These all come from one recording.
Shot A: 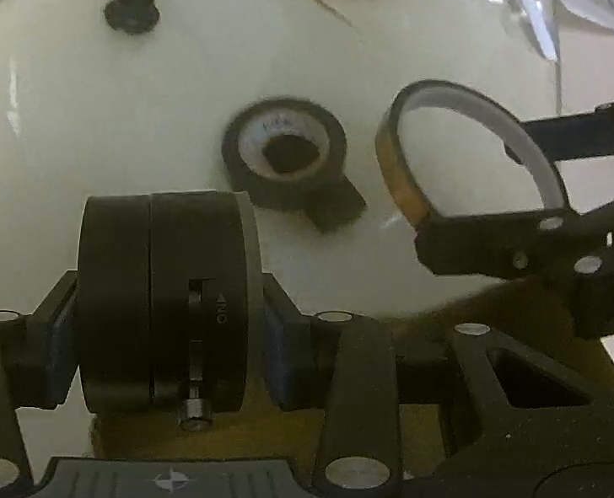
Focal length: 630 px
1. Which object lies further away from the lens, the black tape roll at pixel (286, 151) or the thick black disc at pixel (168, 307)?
black tape roll
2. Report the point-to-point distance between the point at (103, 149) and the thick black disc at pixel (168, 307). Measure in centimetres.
25.5
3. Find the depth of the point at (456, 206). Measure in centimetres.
43.4
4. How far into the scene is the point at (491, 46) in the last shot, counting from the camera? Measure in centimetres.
58.5
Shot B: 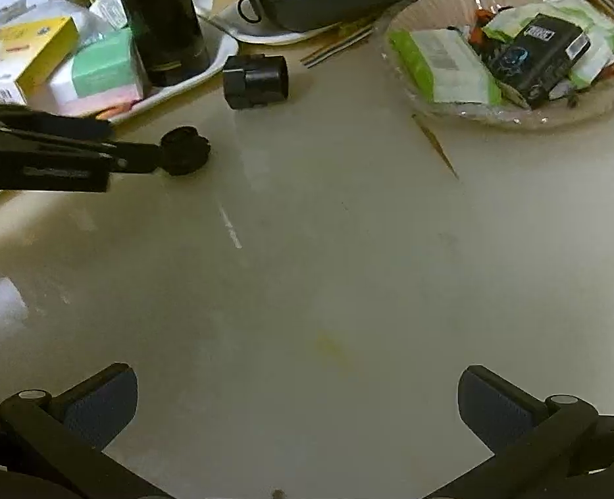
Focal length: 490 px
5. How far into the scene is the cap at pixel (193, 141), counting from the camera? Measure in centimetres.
34.5
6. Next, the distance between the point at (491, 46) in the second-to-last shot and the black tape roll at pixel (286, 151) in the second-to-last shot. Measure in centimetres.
32.1
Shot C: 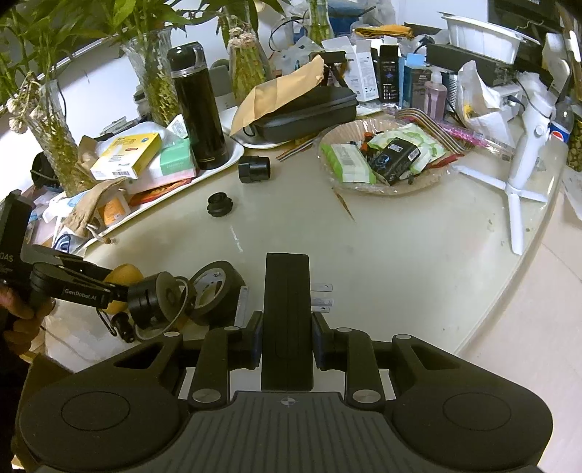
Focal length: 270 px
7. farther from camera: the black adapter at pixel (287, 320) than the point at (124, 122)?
No
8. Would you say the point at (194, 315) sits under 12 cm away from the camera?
No
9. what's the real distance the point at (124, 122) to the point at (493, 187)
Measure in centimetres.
107.6
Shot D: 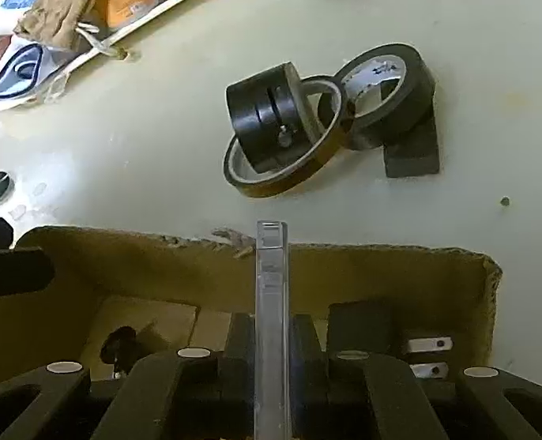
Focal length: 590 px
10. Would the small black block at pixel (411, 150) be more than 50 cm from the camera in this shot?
No
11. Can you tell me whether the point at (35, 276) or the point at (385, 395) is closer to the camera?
point at (385, 395)
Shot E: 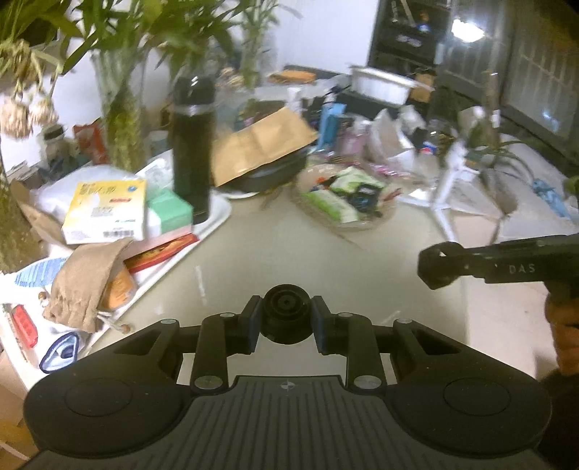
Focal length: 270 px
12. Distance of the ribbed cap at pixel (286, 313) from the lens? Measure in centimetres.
13.4
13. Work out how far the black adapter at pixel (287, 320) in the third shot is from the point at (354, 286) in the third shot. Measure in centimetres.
18.5
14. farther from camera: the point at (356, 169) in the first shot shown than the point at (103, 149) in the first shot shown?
Yes
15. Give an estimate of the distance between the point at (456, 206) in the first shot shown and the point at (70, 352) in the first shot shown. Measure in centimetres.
35.5
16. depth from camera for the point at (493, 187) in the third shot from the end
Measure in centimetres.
36.5
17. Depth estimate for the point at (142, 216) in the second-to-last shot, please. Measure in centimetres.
38.9
